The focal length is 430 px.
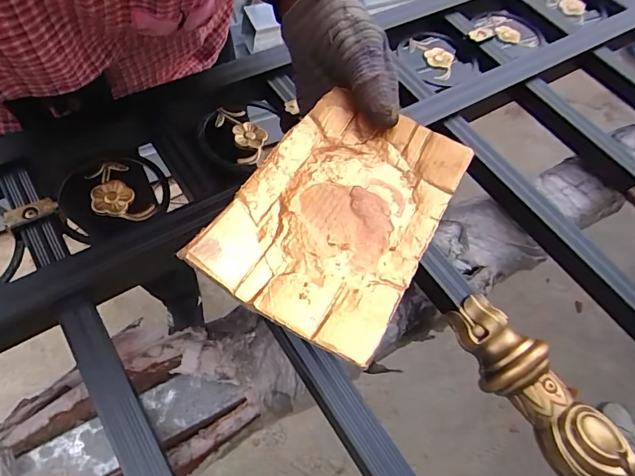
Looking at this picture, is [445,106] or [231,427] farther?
[445,106]

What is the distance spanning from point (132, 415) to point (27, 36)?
23.8 cm

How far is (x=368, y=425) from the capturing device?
30.0 cm

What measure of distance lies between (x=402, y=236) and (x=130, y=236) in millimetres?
217

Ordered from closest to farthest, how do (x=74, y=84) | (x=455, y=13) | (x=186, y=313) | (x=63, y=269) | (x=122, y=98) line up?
(x=74, y=84) < (x=63, y=269) < (x=122, y=98) < (x=455, y=13) < (x=186, y=313)

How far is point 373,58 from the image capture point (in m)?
0.283

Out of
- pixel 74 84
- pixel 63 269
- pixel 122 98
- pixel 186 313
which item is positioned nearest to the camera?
pixel 74 84

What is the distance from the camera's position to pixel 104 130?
1.303 feet

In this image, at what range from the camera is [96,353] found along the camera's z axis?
0.976ft

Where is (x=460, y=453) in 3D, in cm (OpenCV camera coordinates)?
(33.5, 51.0, 105.3)

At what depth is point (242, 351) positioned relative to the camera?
13.12 inches

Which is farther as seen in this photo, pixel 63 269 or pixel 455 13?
pixel 455 13

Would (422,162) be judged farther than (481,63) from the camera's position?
No

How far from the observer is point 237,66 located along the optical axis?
17.98 inches

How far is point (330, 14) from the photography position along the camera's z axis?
29.0 centimetres

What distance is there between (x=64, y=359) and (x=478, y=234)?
89.8 centimetres

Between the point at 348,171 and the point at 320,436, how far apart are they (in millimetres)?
812

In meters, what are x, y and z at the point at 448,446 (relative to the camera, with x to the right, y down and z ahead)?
(0.314, 0.503, 1.074)

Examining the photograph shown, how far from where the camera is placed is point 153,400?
0.315 m

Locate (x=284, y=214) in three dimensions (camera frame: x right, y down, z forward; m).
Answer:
(-0.020, -0.014, 0.260)

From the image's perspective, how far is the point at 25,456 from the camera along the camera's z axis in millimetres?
282

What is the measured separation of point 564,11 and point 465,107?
0.302 metres

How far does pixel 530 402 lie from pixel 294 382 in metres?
0.175
